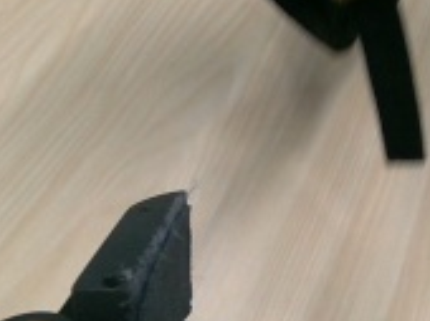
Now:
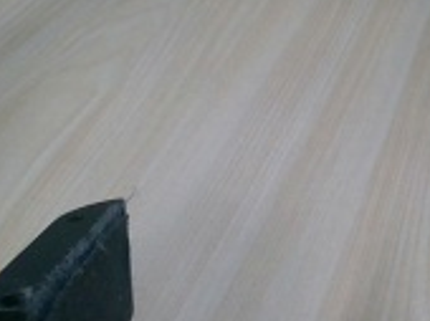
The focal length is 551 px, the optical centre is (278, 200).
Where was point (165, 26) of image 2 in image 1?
[194, 155]
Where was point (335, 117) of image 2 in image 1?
[353, 256]
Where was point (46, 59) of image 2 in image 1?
[88, 197]
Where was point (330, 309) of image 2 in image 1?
out of view
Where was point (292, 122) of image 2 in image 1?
[313, 263]
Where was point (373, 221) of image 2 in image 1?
out of view
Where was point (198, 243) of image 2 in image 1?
out of view
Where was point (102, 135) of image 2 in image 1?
hidden
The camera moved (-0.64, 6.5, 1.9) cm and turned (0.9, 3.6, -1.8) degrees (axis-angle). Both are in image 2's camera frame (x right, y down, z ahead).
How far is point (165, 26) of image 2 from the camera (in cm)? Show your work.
Same point in image 1: (194, 155)
Lens distortion: small
With the camera's turn undone = (194, 155) rotated by (-0.9, -3.6, 1.8) degrees = (160, 160)
Shift in y = 160 − 26 = 134 px
Pixels from centre = 160 − 200 = -40 px
Depth = (focal length × move down − pixels from centre × move ahead) / shift = (551 × 6.5 − (-40) × 1.9) / 134 = (3581.5 − (-76)) / 134 = 3657.5 / 134 = 27.3 cm
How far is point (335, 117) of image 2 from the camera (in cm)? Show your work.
Same point in image 1: (353, 256)
Lens distortion: small
With the camera's turn undone = (353, 256) rotated by (-0.9, -3.6, 1.8) degrees = (316, 266)
Shift in y = 266 − 117 = 149 px
Pixels from centre = 266 − 200 = 66 px
Depth = (focal length × move down − pixels from centre × move ahead) / shift = (551 × 6.5 − 66 × 1.9) / 149 = (3581.5 − 125.4) / 149 = 3456.1 / 149 = 23.2 cm
